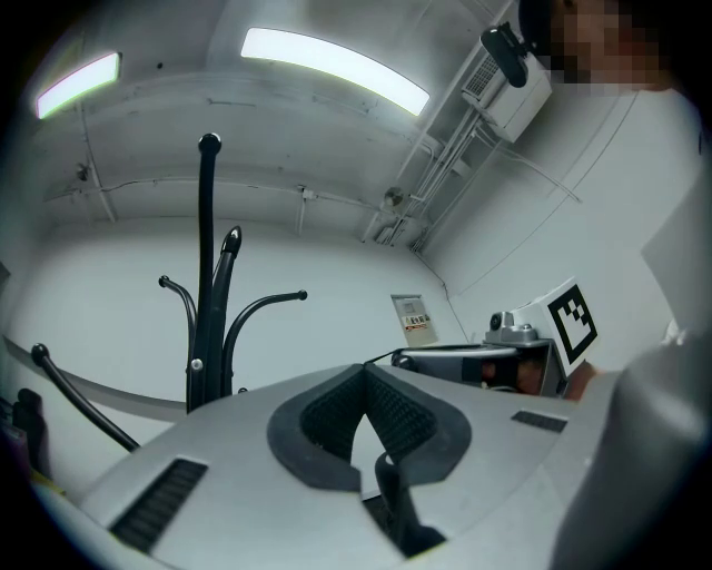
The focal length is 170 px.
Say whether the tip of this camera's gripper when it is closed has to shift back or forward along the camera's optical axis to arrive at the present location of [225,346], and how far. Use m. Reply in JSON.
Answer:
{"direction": "forward", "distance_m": 0.049}

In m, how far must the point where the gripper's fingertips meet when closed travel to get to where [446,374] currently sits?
0.062

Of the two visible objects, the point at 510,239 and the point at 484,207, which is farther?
the point at 484,207

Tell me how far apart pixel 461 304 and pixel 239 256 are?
2.377 meters

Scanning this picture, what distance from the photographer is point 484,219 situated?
1.597 meters

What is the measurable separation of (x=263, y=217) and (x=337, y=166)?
917mm

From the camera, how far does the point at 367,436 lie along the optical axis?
0.932 metres

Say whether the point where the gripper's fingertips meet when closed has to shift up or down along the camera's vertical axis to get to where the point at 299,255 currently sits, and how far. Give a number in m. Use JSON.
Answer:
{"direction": "up", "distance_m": 0.309}

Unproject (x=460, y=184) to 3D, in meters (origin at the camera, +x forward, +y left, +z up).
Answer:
(1.728, -1.247, 1.231)

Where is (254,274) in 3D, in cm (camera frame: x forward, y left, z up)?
(118.7, 81.9, 7.0)

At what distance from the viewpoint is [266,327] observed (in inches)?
39.90

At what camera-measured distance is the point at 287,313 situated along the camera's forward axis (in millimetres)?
1132

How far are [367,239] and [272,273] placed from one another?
1.222 meters

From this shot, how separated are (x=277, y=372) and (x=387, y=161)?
205.7 cm

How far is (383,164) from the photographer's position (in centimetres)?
152.2

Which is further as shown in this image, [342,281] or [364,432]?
[342,281]

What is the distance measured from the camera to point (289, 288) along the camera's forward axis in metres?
1.247

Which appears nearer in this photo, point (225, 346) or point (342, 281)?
point (225, 346)

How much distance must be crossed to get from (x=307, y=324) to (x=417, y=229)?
181.0 cm

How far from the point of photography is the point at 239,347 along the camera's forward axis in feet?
2.854

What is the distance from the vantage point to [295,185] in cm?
142.2

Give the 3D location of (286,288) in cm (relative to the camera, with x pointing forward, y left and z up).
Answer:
(123.6, 56.1, -4.3)

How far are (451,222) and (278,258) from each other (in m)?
2.085

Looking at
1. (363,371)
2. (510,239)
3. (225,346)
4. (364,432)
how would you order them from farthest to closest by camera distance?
(510,239), (364,432), (225,346), (363,371)

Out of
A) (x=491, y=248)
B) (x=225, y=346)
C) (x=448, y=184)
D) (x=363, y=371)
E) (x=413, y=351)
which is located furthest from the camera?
(x=448, y=184)

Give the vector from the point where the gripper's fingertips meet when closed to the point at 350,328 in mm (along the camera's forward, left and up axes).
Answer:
(1153, 72, -297)

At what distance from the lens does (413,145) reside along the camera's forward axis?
4.338ft
